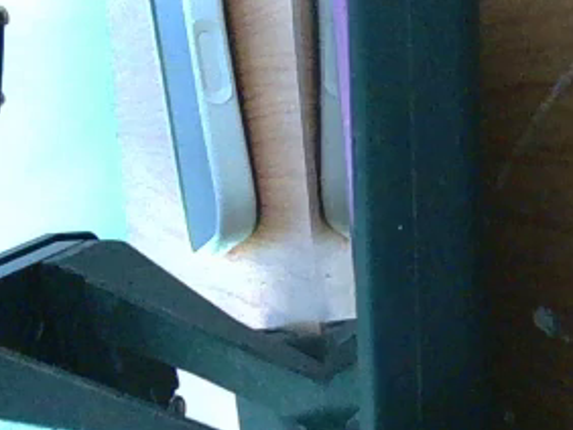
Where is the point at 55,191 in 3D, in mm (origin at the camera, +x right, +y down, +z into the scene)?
(-186, -19, 696)

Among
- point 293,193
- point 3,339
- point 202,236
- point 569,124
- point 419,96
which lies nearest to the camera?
point 419,96

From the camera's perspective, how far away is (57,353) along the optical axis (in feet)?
0.593

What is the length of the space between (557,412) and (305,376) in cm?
5.4

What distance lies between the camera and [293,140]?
0.211 m

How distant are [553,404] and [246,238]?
6.28 inches

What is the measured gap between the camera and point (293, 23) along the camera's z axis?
0.202 meters

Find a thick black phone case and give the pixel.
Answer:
(415, 112)

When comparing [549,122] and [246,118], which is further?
[246,118]

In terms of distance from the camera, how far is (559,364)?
105 millimetres

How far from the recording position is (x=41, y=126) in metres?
0.687

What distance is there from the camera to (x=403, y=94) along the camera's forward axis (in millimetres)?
77

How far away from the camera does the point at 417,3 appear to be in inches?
3.00

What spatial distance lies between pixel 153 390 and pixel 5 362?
46 mm

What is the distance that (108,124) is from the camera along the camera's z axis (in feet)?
2.299

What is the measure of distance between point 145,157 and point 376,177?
427 millimetres

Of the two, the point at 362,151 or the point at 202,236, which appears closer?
the point at 362,151

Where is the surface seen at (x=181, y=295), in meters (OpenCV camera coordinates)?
(-0.021, 0.017, 0.170)
